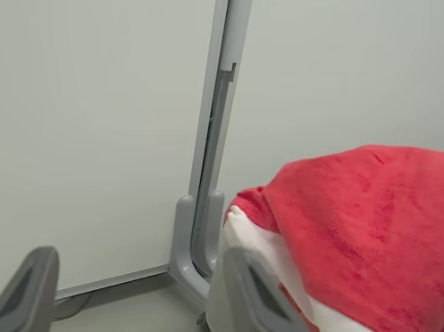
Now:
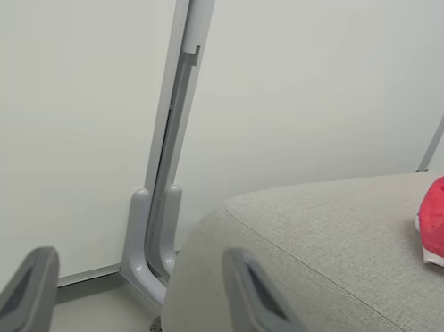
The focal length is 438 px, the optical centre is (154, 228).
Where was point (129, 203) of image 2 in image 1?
[174, 209]
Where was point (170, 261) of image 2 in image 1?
[214, 260]
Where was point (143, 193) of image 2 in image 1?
[187, 199]
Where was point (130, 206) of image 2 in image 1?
[176, 212]
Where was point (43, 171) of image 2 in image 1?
[98, 182]
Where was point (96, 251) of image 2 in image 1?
[144, 253]
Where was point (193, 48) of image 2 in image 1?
[229, 66]
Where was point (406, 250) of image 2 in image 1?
hidden
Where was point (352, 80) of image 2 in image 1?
[389, 84]
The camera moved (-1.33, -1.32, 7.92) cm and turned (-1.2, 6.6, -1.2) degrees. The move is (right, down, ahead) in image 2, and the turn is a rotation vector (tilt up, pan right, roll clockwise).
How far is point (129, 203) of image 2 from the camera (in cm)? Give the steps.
Match in image 1: (174, 209)
Lens distortion: small
Corrected for the turn = (174, 209) rotated by (1.2, -6.6, 1.2) degrees = (124, 200)
Disparity in x = 124 - 129 = -5 px, too small to triangulate
Depth ≈ 81.8 cm
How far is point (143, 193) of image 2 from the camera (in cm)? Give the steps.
Match in image 1: (187, 199)
Lens distortion: small
Corrected for the turn = (187, 199) rotated by (1.2, -6.6, 1.2) degrees = (137, 190)
Disparity in x = 137 - 143 = -6 px, too small to triangulate
Depth ≈ 81.9 cm
